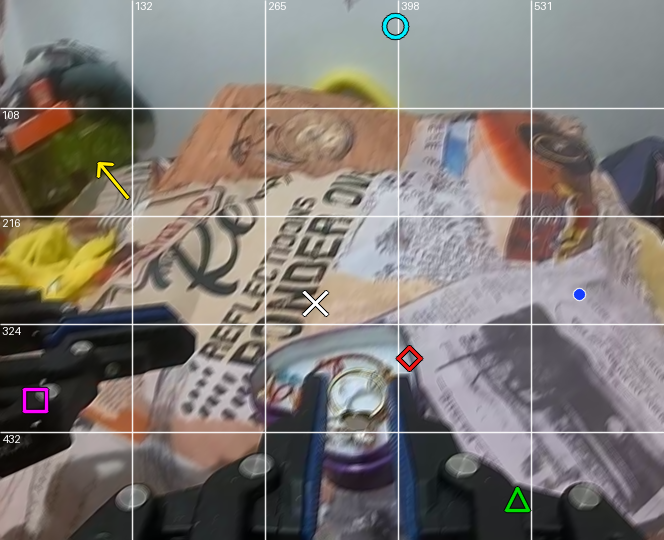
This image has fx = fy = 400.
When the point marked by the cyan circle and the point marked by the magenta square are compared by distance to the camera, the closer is the point marked by the magenta square.
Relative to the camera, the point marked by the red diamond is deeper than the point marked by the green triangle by 15.9cm.
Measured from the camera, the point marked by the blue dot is 28.2cm away.
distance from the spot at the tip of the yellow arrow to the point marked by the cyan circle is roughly 129.2cm
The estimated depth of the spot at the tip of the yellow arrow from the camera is 147.0cm.
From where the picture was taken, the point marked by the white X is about 32.4cm away.
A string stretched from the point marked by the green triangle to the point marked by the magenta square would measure 11.7cm.
